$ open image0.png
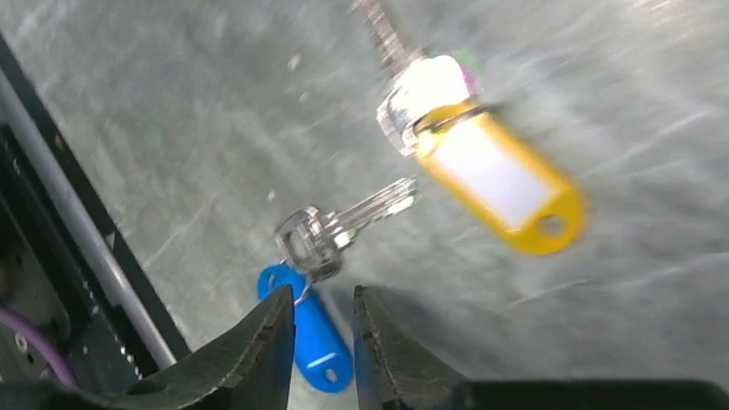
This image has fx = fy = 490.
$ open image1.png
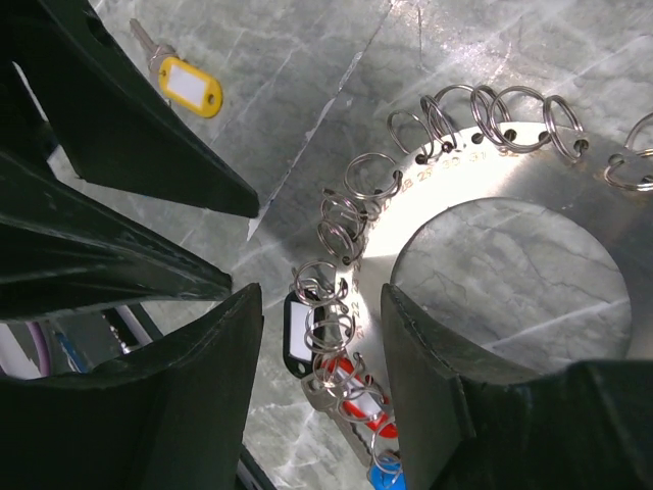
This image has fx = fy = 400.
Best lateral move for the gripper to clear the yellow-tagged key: right.
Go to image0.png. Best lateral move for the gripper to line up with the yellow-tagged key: right.
